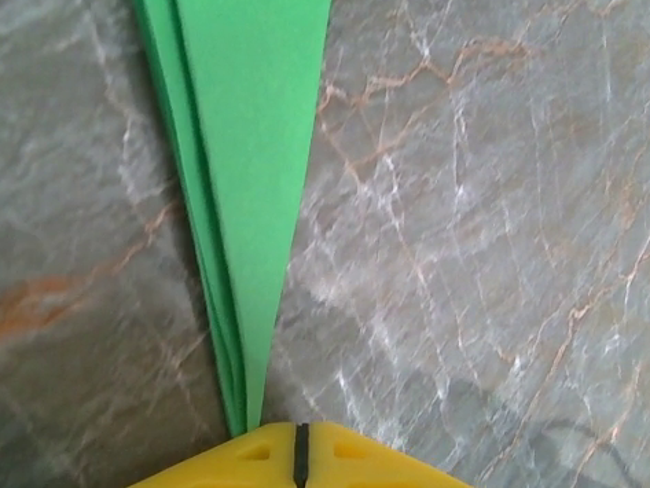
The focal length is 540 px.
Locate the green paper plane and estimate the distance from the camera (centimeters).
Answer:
(252, 113), 7.6 centimeters

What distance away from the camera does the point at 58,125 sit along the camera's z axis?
0.060 metres

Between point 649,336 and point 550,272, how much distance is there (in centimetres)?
11.1

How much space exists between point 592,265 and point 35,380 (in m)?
0.168

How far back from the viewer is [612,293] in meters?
0.196

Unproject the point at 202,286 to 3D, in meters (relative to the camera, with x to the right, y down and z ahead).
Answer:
(-0.018, 0.006, 0.077)

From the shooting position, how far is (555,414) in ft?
0.584

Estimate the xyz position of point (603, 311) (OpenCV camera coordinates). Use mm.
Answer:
(97, 23, 192)

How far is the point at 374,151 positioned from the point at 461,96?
0.093 ft

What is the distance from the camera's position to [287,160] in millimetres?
82

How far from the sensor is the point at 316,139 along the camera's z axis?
8.8cm

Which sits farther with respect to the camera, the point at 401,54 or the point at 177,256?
the point at 401,54

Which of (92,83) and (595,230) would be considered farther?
(595,230)

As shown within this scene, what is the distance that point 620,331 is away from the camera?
0.685 ft

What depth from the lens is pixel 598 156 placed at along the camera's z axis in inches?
6.62

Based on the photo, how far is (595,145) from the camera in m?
0.165

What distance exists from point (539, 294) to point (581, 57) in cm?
6.6

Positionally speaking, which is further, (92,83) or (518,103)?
(518,103)
